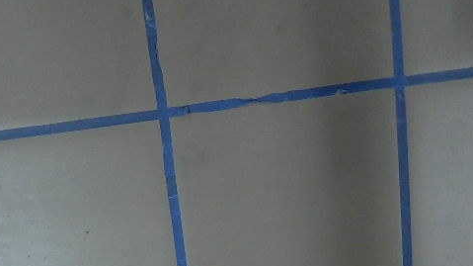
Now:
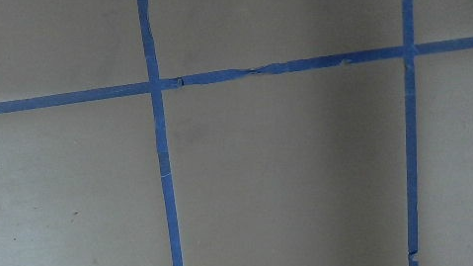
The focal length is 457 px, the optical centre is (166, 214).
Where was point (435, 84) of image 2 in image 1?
[425, 112]
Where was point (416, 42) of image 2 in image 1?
[406, 73]
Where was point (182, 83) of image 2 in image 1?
[188, 111]
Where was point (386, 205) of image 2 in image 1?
[381, 225]
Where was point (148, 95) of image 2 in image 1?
[157, 122]
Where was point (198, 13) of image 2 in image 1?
[204, 47]
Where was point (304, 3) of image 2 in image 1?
[302, 38]
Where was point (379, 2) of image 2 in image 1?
[371, 37]
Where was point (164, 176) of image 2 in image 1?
[171, 197]
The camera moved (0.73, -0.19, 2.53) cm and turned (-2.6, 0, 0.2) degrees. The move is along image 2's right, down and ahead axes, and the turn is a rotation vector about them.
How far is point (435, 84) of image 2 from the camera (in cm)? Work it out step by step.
Match in image 1: (425, 112)
Lens distortion: small
With the camera's turn undone = (425, 112) rotated by (2.6, 0, -0.2) degrees = (428, 89)
Shift in x = 428 − 435 = -7 px, too small to triangulate
Depth by eye ≈ 43.1 cm
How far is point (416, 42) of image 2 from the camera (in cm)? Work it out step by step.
Match in image 1: (406, 73)
Lens distortion: small
With the camera's turn undone = (406, 73) rotated by (2.6, 0, -0.2) degrees = (409, 49)
Shift in x = 409 − 416 = -7 px, too small to triangulate
Depth by eye ≈ 42.3 cm
